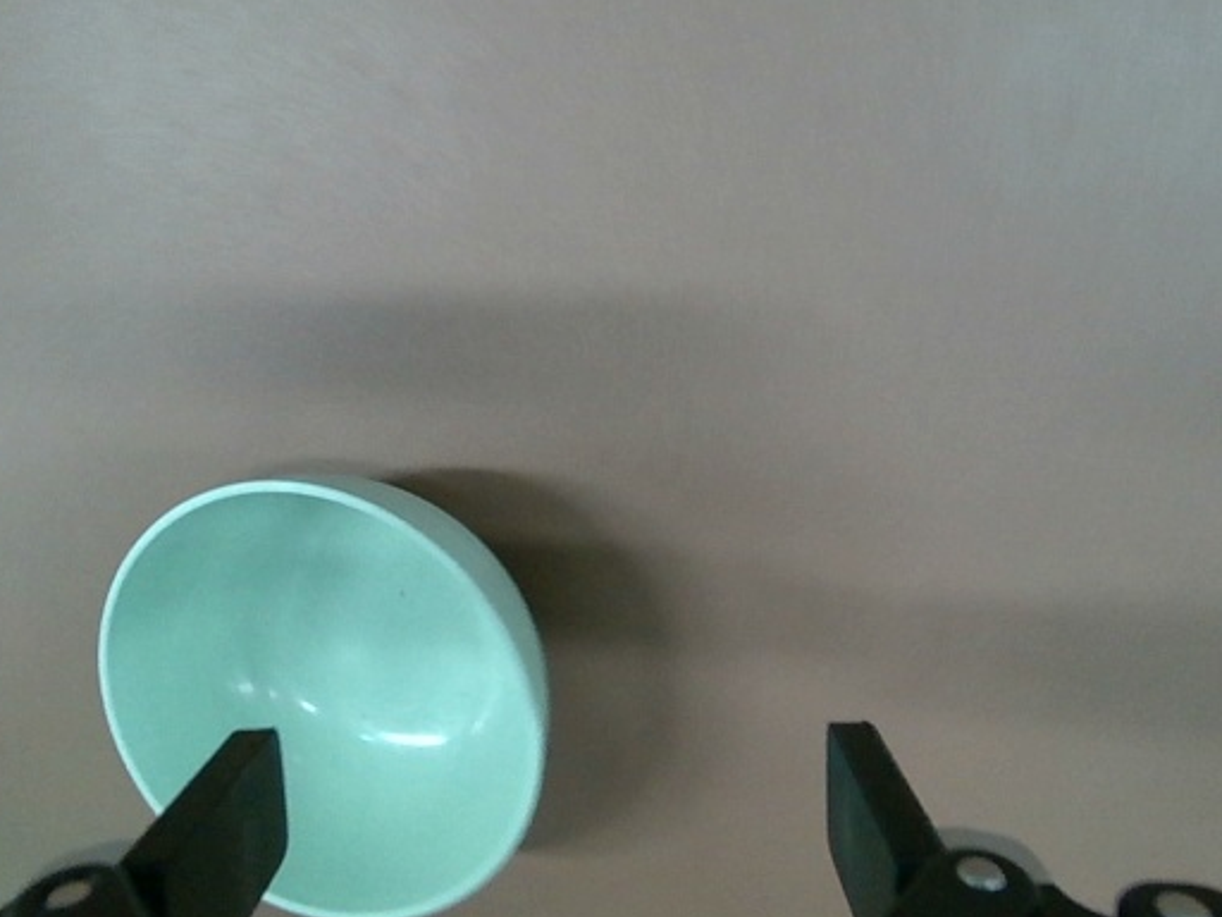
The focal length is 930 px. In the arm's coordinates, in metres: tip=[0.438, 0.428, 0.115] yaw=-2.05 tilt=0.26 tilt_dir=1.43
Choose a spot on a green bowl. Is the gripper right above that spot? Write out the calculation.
Green bowl: pixel (328, 696)
Where the gripper would land: (676, 519)
Gap right in the image ~ -0.117 m
Gap up in the image ~ -0.066 m
Image right, in the arm's axes = (cos(yaw), sin(yaw)) = (cos(-2.05), sin(-2.05)) = (-0.461, -0.887)
Image up, in the arm's axes = (-sin(yaw), cos(yaw)) = (0.887, -0.461)
Move = gap right * image right + gap up * image up = -0.117 * (-0.461, -0.887) + (-0.066) * (0.887, -0.461) = (-0.005, 0.134) m
New position = tip + move = (0.438, 0.428) + (-0.005, 0.134) = (0.433, 0.562) m
Length of the move = sqrt((-0.005)**2 + 0.134**2) = 0.134 m
Lined up (within 0.02 m)? 0.134 >= 0.02, so no
